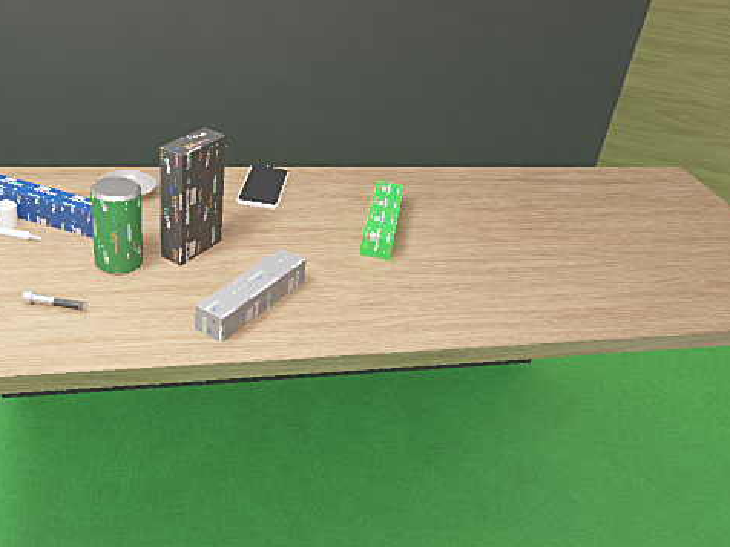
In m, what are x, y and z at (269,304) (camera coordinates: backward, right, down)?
(-1.069, -0.130, 0.041)

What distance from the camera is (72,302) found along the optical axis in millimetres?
998

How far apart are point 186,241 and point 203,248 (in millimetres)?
50

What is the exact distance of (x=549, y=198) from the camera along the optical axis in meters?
1.481

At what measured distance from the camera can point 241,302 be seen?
1.008 m

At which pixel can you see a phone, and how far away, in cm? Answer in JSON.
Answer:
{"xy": [263, 187], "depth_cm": 134.5}

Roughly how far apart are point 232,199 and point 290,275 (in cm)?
27.8

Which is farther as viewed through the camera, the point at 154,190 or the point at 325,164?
the point at 325,164

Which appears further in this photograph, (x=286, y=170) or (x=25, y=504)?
(x=25, y=504)

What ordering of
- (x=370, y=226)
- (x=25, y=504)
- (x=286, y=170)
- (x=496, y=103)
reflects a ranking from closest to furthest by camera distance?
(x=370, y=226), (x=286, y=170), (x=25, y=504), (x=496, y=103)

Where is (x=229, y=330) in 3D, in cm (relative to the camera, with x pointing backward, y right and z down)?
(-100.0, -17.2, 7.2)

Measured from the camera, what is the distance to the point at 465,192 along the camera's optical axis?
1.455 m

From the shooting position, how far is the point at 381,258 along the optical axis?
1.218 m

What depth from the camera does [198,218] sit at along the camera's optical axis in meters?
1.120

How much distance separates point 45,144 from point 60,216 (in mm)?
517

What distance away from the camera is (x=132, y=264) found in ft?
3.561

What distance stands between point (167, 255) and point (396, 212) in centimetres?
36.9

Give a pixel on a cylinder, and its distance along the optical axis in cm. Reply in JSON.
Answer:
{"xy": [6, 213], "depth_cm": 113.0}

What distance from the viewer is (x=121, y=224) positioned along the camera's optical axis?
1.042 m

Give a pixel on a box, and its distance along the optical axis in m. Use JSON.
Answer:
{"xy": [249, 294], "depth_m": 1.024}
